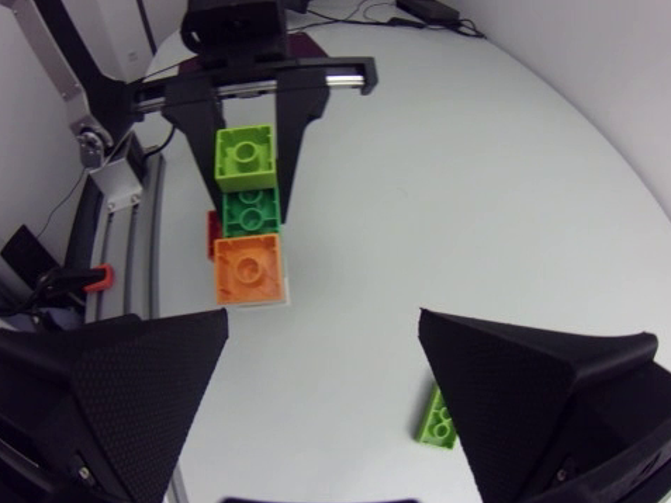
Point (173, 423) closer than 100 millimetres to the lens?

Yes.

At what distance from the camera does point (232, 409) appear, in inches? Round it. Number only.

10

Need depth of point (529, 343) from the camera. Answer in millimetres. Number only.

58

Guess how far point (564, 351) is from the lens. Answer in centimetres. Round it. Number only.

5

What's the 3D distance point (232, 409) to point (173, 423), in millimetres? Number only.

221

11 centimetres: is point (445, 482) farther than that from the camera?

Yes.

